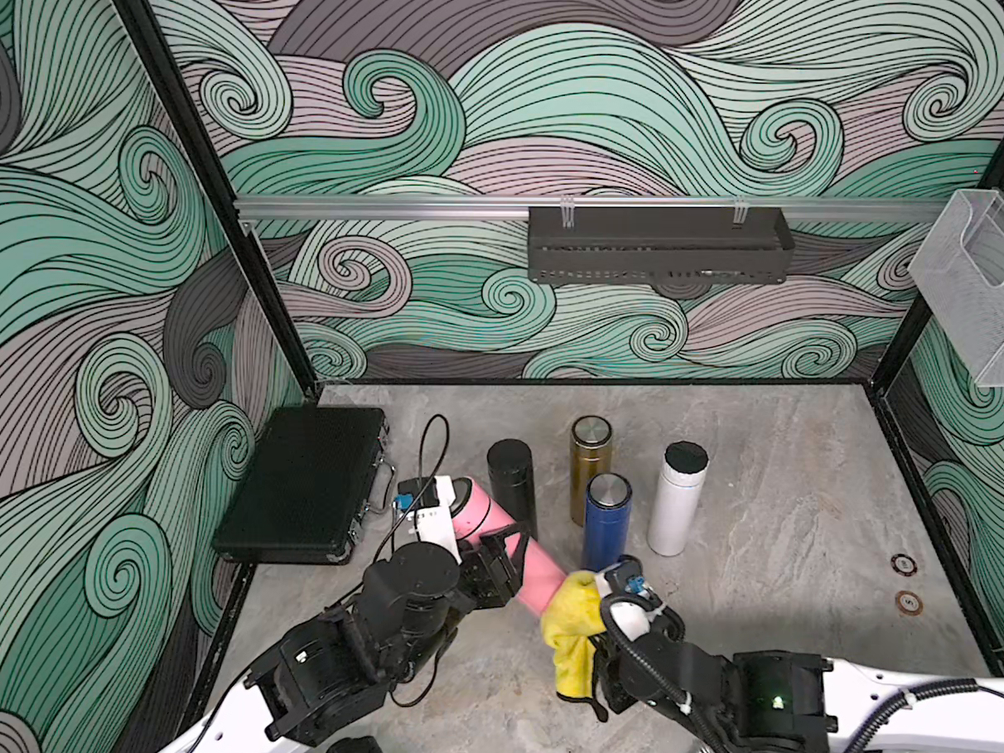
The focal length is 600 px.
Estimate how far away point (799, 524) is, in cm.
102.5
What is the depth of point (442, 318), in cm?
117.3
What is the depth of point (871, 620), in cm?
91.5
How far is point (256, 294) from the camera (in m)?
1.077
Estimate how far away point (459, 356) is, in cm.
122.7
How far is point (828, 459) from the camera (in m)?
1.113
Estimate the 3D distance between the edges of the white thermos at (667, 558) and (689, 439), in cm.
23.3
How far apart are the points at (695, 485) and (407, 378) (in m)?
0.696
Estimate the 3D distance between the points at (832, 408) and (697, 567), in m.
0.467
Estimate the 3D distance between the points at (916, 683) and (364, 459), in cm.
85.8
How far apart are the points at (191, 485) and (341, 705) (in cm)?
61.2
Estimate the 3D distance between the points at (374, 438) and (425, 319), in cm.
25.9
